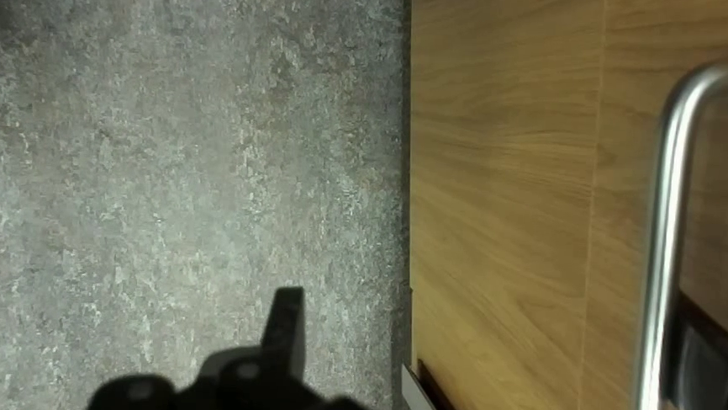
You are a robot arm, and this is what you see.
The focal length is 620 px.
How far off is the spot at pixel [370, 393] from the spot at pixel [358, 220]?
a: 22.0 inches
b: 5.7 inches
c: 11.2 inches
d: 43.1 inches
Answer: c
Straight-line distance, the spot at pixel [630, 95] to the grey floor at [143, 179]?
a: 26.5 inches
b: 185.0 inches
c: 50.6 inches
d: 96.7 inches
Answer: a
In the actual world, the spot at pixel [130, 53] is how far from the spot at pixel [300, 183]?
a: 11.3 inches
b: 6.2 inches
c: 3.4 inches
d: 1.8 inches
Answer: a
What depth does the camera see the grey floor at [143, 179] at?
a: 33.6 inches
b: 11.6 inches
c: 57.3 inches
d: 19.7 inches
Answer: a
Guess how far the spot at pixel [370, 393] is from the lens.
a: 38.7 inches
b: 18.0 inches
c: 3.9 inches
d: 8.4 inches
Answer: a
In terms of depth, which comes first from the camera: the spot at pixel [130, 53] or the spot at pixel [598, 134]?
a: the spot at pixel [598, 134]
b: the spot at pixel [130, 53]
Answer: a
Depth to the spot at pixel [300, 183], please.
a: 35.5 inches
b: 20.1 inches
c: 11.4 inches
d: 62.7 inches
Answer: a
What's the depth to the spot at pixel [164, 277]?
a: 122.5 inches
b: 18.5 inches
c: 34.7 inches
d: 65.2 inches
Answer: c
